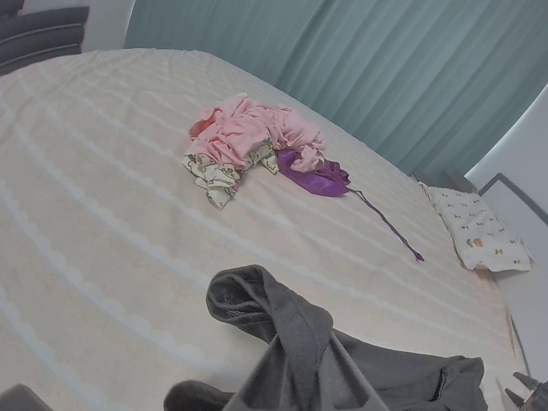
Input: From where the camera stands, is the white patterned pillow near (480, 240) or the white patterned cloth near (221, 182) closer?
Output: The white patterned cloth.
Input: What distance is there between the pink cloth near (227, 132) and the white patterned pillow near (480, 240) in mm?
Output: 1052 mm.
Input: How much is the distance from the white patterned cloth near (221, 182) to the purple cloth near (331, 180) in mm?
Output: 285 mm.
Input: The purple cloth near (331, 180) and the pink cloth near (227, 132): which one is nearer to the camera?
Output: The pink cloth.
